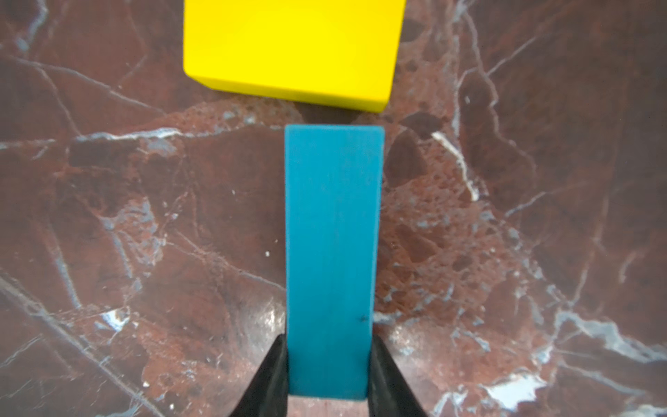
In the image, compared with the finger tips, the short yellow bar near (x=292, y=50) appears higher.
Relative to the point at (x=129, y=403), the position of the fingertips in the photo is higher.
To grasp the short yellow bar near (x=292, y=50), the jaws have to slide left.
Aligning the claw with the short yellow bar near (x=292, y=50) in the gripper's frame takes 1.0 cm to the left and 9.5 cm up.
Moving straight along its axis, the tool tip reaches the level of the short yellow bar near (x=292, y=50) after 1.3 cm.
